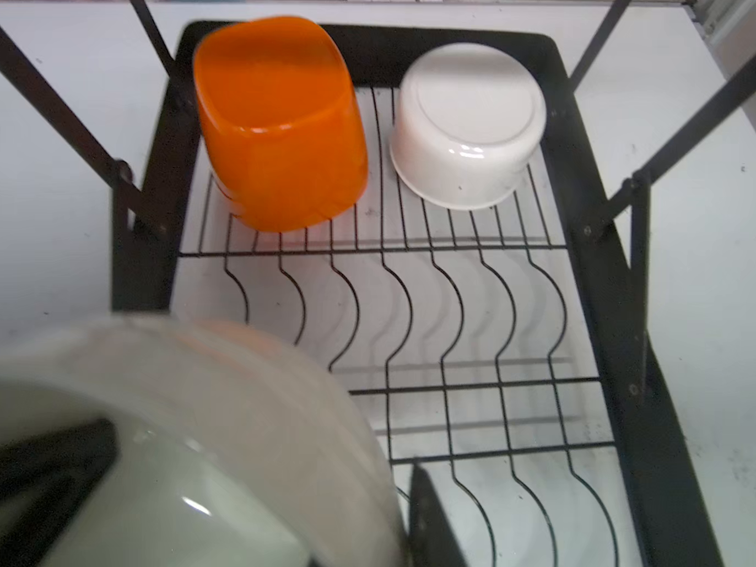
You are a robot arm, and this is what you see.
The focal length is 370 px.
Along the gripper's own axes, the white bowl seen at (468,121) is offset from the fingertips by 0.056m to the right, 0.062m up and 0.193m forward.
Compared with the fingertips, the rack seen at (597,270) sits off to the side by 0.140m to the right.
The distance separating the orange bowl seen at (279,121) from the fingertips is 0.174m.
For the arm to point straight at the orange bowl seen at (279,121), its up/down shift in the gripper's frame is 0.067m up.
